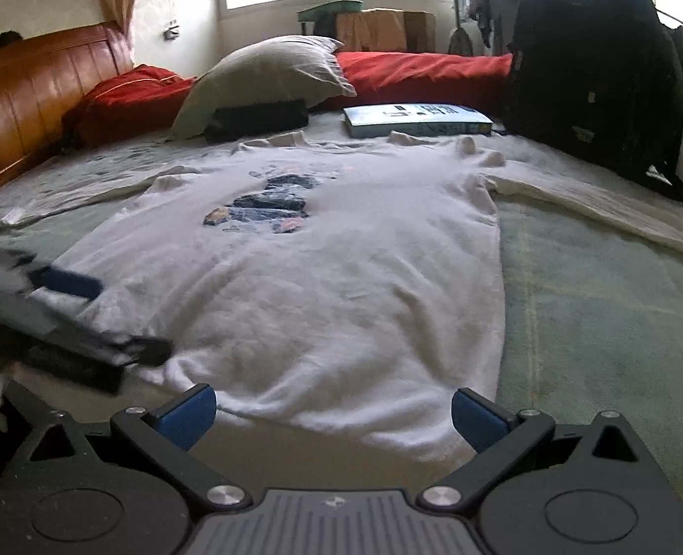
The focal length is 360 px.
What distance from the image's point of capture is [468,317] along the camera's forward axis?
210 millimetres

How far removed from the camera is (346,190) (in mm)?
364

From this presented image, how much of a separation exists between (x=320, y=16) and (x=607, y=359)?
2.133 meters

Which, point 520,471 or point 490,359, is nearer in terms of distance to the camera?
point 520,471

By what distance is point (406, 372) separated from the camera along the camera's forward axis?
18.5 centimetres

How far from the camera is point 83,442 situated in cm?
6.1

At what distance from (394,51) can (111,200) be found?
1.702 metres

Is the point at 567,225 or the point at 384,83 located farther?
the point at 384,83

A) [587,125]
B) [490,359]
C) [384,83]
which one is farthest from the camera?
[384,83]

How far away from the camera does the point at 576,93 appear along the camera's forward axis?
503 mm

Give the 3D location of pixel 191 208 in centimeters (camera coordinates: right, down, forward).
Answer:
(-15.9, -7.5, 36.5)

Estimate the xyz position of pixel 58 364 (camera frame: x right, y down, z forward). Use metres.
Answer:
(-0.127, 0.037, 0.125)

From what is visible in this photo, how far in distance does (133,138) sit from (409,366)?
1.057 metres

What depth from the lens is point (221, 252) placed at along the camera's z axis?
10.98 inches

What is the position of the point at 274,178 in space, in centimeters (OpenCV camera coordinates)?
(-7.6, -11.4, 40.5)

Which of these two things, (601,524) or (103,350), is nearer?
(601,524)

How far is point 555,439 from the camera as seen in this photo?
0.245 feet

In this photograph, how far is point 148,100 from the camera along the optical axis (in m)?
0.893

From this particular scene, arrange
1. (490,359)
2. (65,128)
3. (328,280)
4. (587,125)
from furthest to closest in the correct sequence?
(65,128)
(587,125)
(328,280)
(490,359)

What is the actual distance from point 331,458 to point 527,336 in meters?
0.135

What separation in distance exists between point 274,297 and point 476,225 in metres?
0.168

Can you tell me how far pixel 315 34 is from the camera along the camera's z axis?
5.680 ft

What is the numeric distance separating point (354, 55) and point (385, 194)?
944 millimetres
